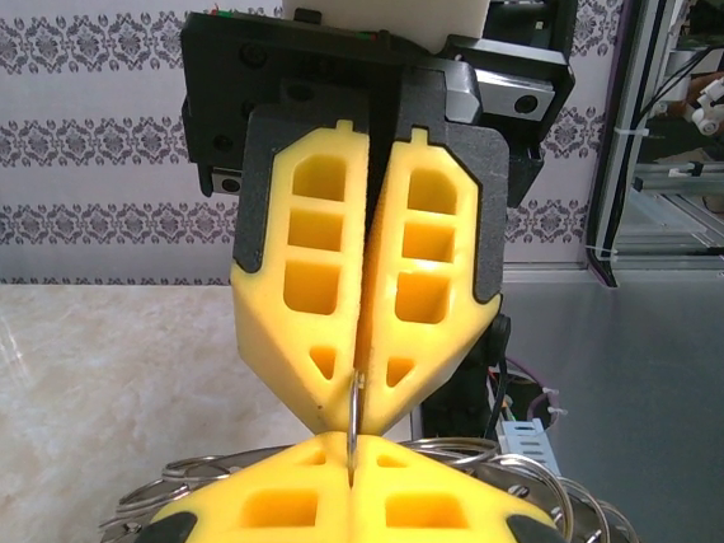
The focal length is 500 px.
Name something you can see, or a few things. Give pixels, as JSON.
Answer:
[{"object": "thin metal ring", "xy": [352, 408]}]

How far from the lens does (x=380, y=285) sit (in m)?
0.100

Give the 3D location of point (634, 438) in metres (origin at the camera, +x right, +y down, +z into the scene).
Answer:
(0.260, 0.159, 0.477)

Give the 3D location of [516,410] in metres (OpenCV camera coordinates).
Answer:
(0.159, 0.143, 0.517)

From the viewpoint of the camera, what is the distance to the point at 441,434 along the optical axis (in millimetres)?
485

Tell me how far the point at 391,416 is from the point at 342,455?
0.016m

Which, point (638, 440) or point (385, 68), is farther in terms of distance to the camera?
point (638, 440)

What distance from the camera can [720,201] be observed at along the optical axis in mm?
1099

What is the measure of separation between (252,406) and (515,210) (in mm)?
473

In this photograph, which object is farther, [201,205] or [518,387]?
[201,205]

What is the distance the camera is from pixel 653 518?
40.4 cm

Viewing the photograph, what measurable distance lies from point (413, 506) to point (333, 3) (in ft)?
0.383

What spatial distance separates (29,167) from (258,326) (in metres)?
0.846

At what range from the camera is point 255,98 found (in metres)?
0.126

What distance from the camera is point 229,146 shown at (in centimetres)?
14.1

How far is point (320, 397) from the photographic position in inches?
3.63

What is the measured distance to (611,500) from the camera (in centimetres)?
41.8

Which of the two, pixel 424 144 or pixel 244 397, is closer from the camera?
pixel 424 144
